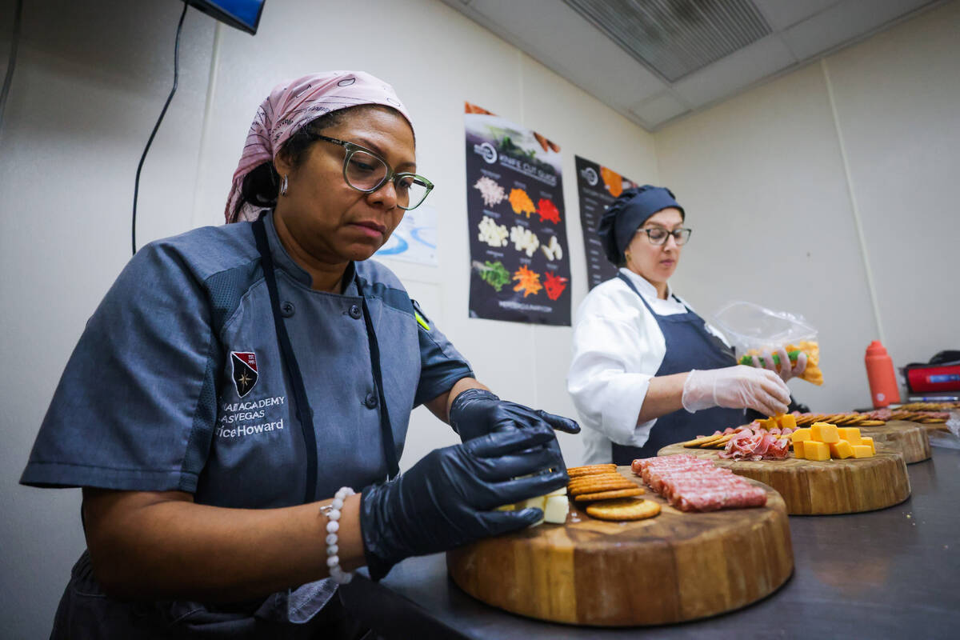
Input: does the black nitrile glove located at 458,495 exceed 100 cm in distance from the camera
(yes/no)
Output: No.
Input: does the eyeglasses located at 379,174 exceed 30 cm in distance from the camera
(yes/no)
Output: Yes.
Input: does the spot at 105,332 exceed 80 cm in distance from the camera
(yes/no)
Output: No.
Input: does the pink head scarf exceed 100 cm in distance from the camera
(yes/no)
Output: No.
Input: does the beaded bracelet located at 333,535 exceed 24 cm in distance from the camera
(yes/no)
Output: Yes.
